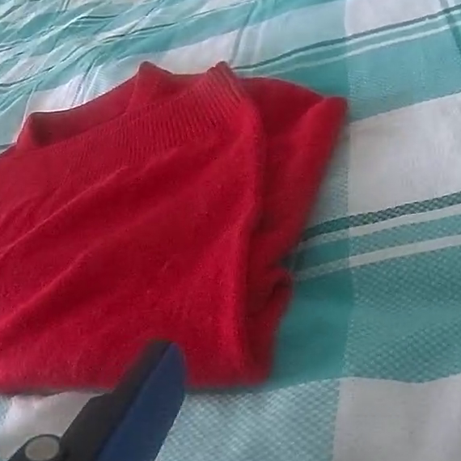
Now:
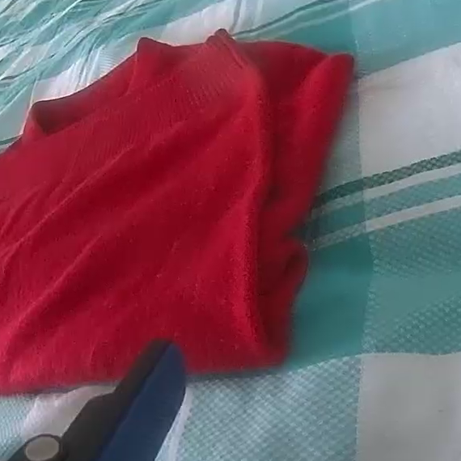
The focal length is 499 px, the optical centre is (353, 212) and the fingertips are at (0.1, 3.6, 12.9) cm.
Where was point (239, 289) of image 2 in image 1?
[227, 309]
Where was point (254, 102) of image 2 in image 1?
[249, 135]
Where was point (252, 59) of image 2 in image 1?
[250, 94]
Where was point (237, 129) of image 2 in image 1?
[232, 160]
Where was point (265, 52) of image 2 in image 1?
[263, 88]
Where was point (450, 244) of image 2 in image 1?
[426, 283]
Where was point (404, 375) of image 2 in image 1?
[380, 400]
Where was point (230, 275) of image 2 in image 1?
[219, 296]
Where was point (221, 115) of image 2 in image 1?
[216, 144]
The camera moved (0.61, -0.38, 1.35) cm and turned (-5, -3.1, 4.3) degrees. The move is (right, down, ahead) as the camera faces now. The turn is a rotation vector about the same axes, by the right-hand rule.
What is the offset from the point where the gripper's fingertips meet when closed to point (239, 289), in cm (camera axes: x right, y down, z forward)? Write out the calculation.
In image 1: (227, 309)
Lens distortion: small
Corrected for the turn = (227, 309) rotated by (5, 3.1, -4.3) degrees = (263, 272)
Shift in x = 263 - 239 = 24 px
Pixels from centre = 263 - 353 = -90 px
Depth = (focal length · move right - pixels from centre · move ahead) / shift = (499 · 0.61 - (-90) · 1.35) / 24 = (304.39 - (-121.5)) / 24 = 425.89 / 24 = 17.7 cm
Right of the camera = (x - centre x) · depth / focal length = (239 - 353) · 17.7 / 499 = -4.0 cm
Down from the camera = (y - centre y) · depth / focal length = (289 - 212) · 17.7 / 499 = 2.7 cm
Offset = (right, down, depth) - fingertips = (-4.0, 2.7, 17.7) - (0.1, 3.6, 12.9) = (-4.1, -0.9, 4.8) cm
If I closed now, would that point be between the fingertips? no
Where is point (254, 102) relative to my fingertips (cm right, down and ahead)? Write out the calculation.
In image 1: (249, 135)
Lens distortion: too large to triangulate
Depth ≈ 27.0 cm
Right of the camera ≈ -5.5 cm
Down from the camera ≈ -6.2 cm
Offset = (right, down, depth) - fingertips = (-5.5, -6.2, 27.0) - (0.1, 3.6, 12.9) = (-5.6, -9.8, 14.1) cm
If I closed now, would that point be between the fingertips? no
